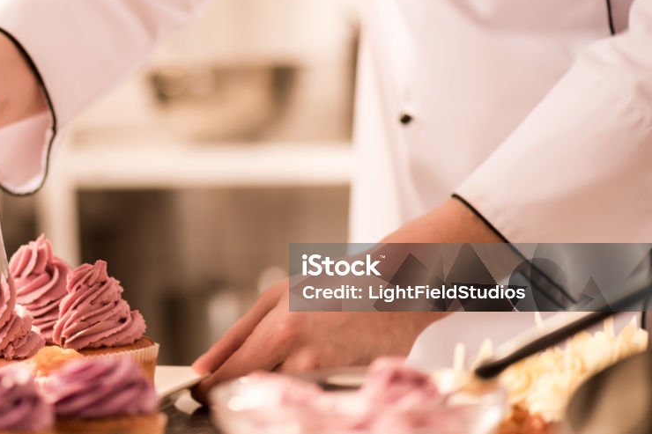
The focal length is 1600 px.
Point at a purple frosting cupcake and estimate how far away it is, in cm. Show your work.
Location: (100, 390)
Endpoints: (44, 389), (156, 392)
Span in pixels = sqrt((156 - 44)^2 + (392 - 389)^2) = 112 px
Actual span: about 6.2 cm
Depth = focal length * actual span / span in pixels = 1600 * 6.2 / 112 = 88.6 cm
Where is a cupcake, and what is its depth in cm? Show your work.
Location: (101, 320)
Endpoints: (66, 280), (153, 378)
Span in pixels = sqrt((153 - 66)^2 + (378 - 280)^2) = 131 px
Actual span: about 9.5 cm
Depth = focal length * actual span / span in pixels = 1600 * 9.5 / 131 = 116.0 cm
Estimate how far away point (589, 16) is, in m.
1.308
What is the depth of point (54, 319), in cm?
117.7
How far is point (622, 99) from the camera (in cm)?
116.9
